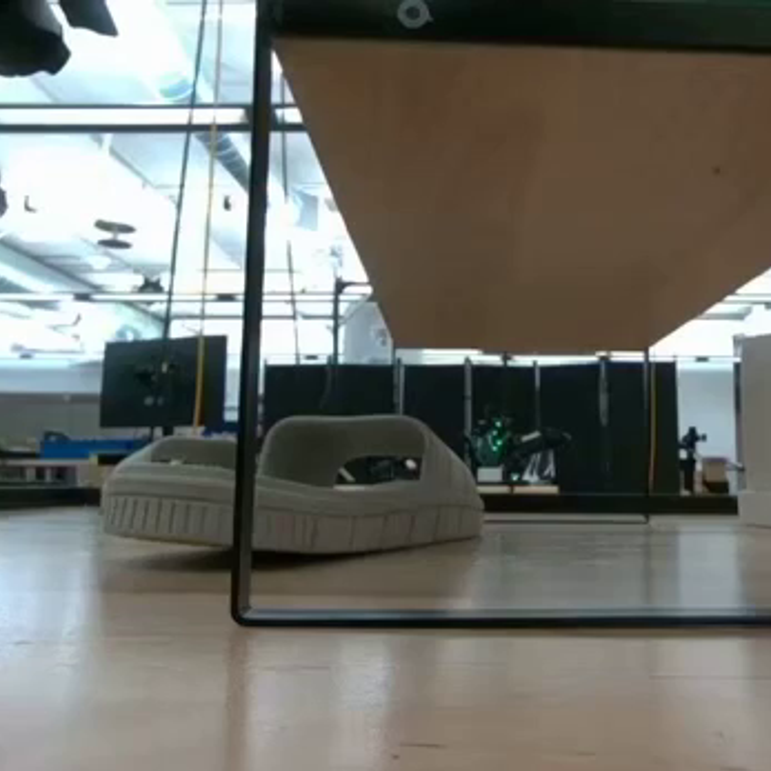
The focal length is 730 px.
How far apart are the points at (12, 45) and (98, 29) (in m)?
0.049
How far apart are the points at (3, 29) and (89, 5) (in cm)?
4.9
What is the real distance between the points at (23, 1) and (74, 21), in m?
0.030
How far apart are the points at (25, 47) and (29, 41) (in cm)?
0.5
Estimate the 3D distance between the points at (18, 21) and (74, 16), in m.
0.030
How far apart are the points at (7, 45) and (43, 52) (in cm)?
2.5
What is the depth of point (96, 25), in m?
0.439
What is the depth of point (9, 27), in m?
0.412
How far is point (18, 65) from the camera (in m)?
0.443
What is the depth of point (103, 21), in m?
0.434
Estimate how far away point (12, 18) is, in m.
0.408
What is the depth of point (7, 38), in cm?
41.8
